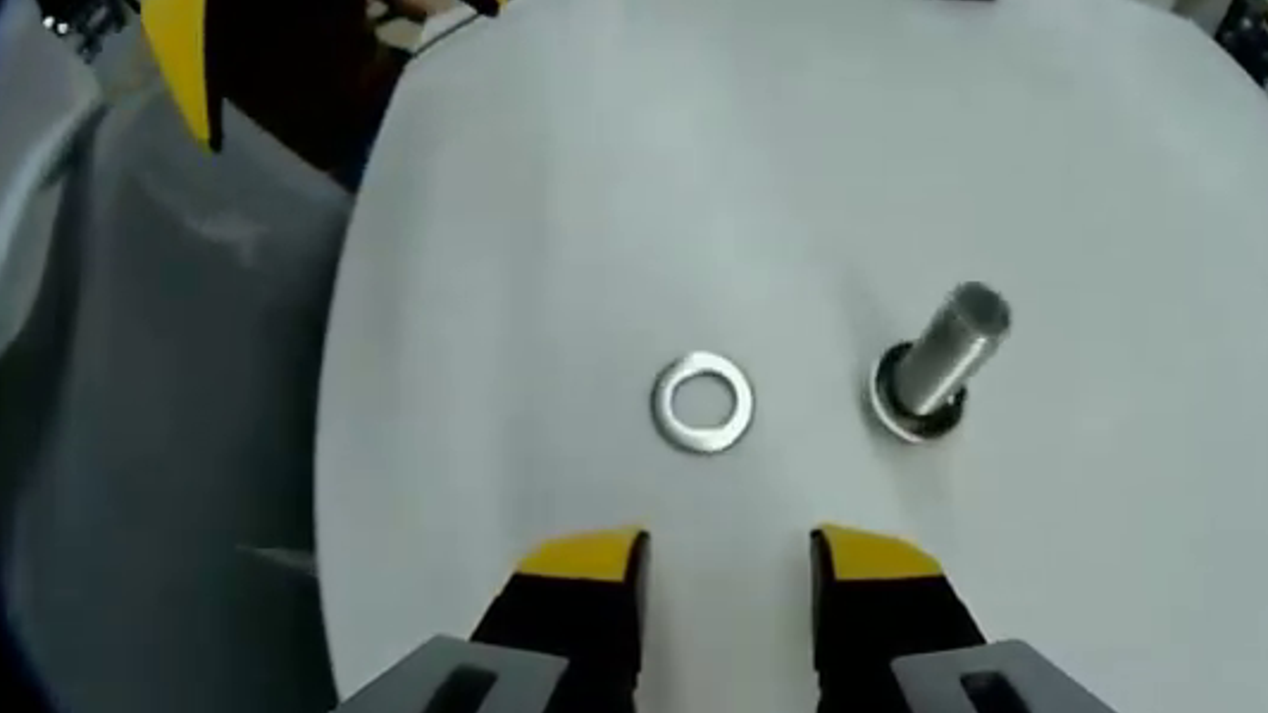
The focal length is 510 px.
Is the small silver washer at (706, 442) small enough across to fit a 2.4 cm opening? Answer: Nope
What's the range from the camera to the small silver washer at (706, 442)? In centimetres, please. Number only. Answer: 16.6
